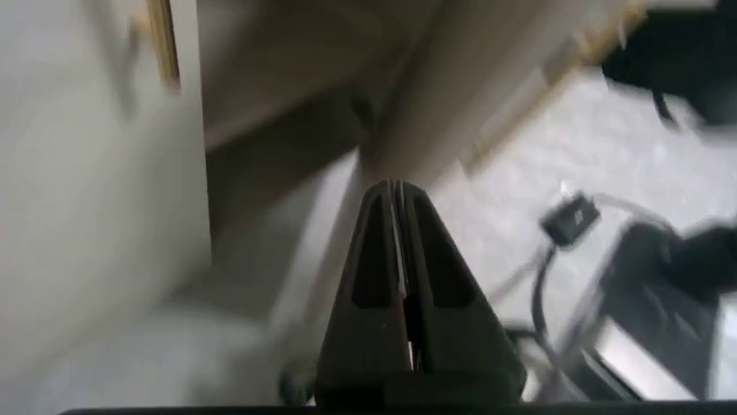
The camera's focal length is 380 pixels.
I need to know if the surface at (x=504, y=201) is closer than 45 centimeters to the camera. no
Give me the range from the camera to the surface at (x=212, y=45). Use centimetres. 47.1 centimeters
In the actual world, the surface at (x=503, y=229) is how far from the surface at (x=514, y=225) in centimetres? 4.5 centimeters
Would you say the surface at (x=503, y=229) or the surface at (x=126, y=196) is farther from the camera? the surface at (x=503, y=229)
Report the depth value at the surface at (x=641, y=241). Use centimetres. 48.6 centimeters
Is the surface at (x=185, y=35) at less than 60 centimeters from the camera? yes
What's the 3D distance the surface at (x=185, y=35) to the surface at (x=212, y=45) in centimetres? 22.8 centimeters
